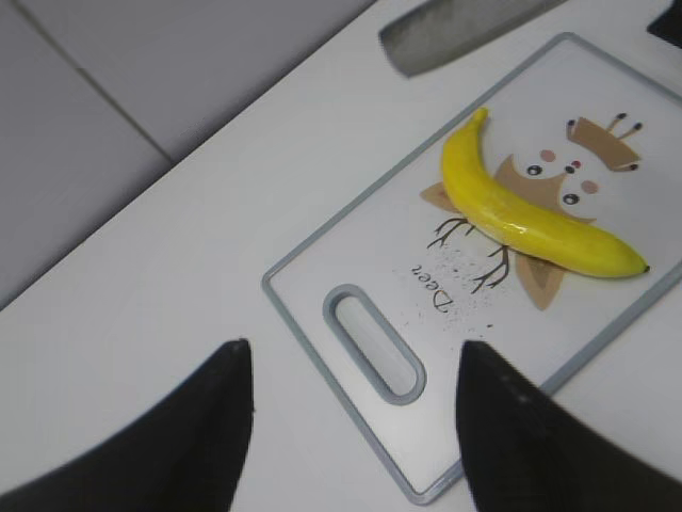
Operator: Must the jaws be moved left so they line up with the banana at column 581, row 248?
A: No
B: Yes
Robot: A
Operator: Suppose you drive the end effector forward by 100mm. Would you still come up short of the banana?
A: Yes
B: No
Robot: A
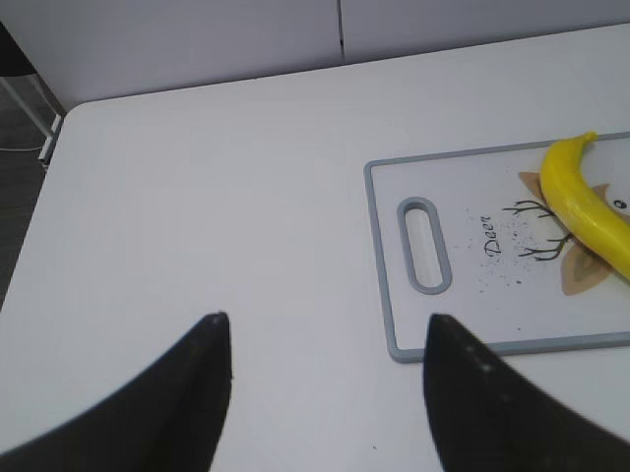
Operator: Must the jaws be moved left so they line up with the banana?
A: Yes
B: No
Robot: B
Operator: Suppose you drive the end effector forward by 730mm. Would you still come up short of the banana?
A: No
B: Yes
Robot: A
